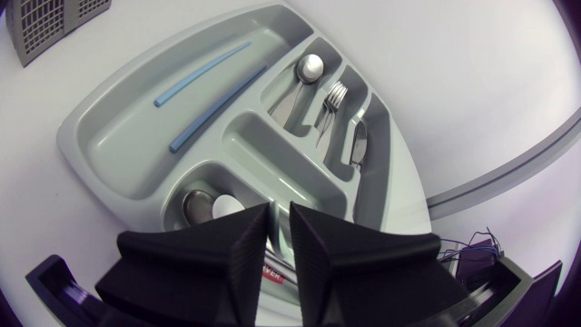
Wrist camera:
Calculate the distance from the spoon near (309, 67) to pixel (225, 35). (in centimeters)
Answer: 14 cm
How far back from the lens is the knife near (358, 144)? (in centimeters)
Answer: 31 cm
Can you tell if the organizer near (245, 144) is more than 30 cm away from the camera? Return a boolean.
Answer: false
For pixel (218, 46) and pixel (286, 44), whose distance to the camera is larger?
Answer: pixel (286, 44)
